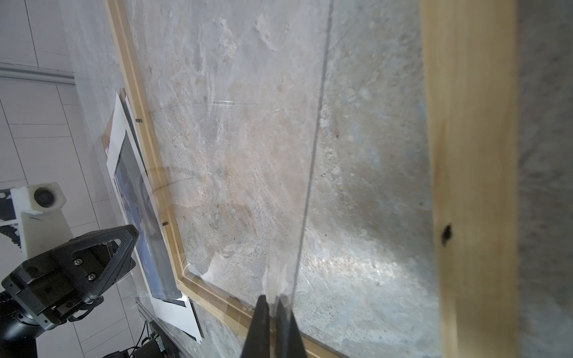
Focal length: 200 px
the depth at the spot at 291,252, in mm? 149
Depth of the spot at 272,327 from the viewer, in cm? 7.9
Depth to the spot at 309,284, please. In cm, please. 14.3
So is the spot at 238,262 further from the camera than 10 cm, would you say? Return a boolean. true
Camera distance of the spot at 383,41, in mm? 84
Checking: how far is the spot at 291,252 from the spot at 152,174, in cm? 25.1
